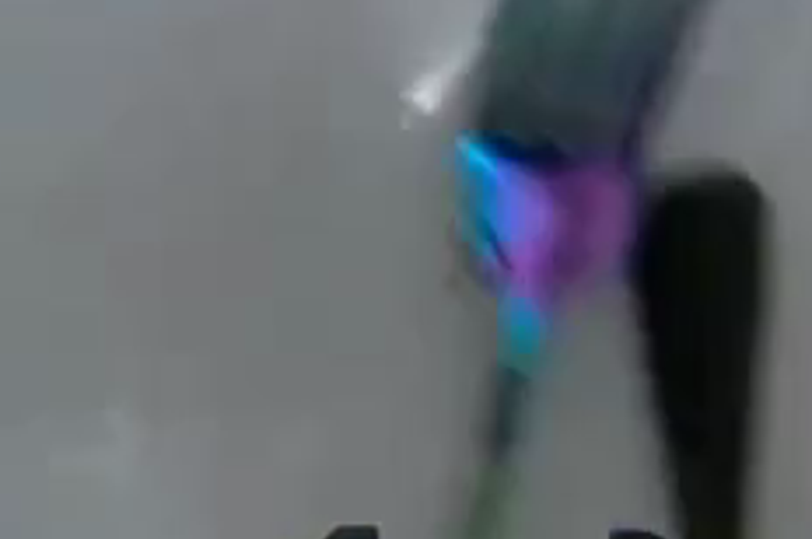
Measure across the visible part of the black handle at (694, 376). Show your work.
True size: about 1.6 cm
Edge pixels: (652, 376), (761, 376)
Size in pixels = 761 - 652 = 109 px
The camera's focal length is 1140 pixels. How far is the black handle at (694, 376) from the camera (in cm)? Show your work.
Distance from the camera = focal length * true size / size in pixels = 1140 * 1.6 / 109 = 16.7 cm
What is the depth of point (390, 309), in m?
0.16
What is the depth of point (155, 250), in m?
0.15
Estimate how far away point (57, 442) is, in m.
0.16
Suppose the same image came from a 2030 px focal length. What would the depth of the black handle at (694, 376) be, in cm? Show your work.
Distance from the camera = focal length * true size / size in pixels = 2030 * 1.6 / 109 = 29.8 cm
